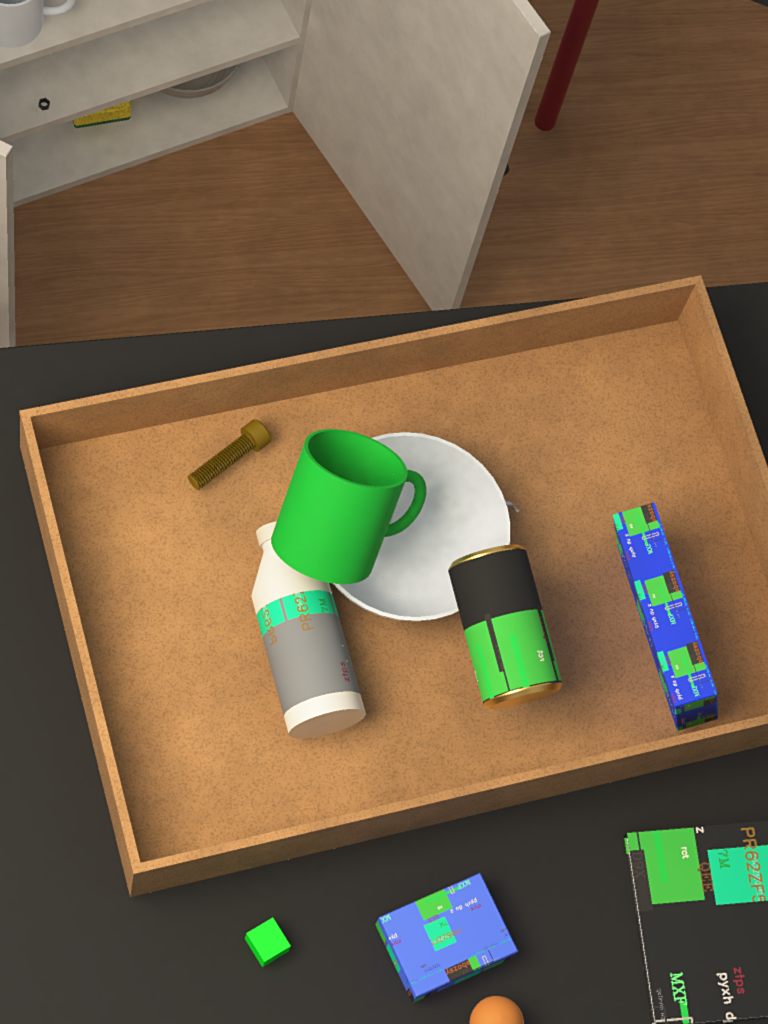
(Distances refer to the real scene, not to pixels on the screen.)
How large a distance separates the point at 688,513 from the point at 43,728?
58.4 cm

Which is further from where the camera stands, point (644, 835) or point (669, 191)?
point (669, 191)

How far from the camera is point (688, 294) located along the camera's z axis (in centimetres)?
233.7

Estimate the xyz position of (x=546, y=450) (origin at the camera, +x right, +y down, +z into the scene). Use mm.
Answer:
(141, -53, 2323)

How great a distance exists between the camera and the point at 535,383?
2345 mm

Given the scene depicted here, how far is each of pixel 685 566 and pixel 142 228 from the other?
1292mm

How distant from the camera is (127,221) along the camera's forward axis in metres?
3.388

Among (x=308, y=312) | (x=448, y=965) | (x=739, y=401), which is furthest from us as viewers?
(x=308, y=312)

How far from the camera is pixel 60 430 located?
224.1cm

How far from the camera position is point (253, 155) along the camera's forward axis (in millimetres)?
3445

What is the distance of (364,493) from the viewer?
6.906 feet

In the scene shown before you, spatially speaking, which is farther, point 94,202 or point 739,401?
point 94,202

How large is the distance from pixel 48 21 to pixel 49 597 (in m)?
1.069

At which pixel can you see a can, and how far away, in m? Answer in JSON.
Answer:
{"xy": [504, 626], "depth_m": 2.139}

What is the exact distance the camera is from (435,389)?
7.649ft

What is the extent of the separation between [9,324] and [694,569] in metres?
0.993

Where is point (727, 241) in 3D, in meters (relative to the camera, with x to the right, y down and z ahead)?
(0.447, -0.352, 3.482)

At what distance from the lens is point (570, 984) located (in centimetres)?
215.2

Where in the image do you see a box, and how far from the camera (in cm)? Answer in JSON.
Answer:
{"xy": [446, 937], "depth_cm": 212.7}
